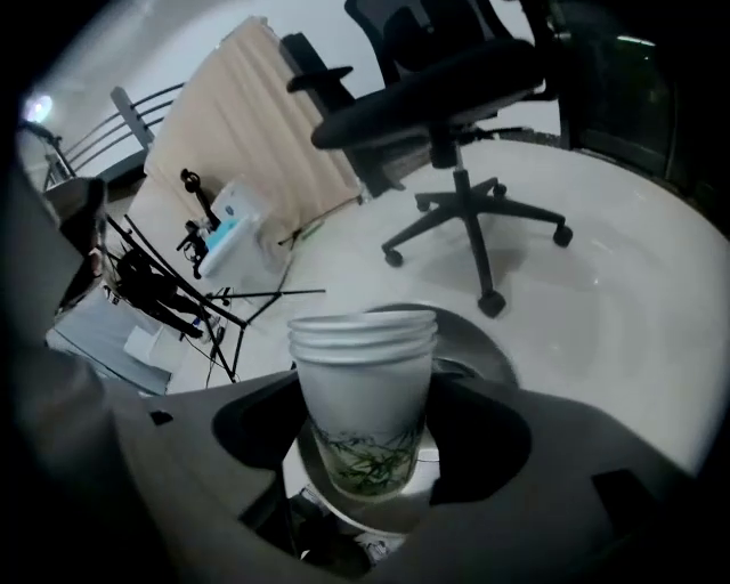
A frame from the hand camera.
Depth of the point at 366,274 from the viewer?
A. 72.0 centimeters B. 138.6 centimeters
A.
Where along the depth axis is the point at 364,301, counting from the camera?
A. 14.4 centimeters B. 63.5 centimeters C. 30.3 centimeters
B.
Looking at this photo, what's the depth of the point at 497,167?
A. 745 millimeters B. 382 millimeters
A.
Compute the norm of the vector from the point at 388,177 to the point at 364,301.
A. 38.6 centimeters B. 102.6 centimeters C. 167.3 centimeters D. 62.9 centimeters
B.
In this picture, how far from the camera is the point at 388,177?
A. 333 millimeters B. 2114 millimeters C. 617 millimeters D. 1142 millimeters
D.
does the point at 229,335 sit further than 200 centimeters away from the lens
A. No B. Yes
A.
